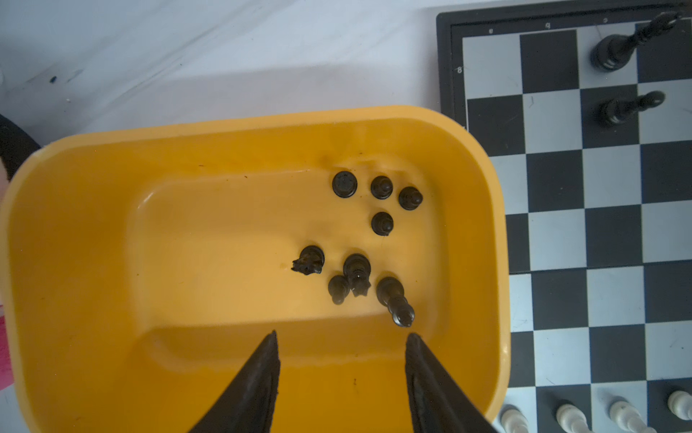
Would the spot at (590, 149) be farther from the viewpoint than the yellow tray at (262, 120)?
Yes
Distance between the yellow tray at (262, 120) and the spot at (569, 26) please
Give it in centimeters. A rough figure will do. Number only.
20
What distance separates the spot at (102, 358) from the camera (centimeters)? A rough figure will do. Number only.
15
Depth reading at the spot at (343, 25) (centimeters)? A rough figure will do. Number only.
18
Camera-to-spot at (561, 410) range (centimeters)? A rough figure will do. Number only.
16
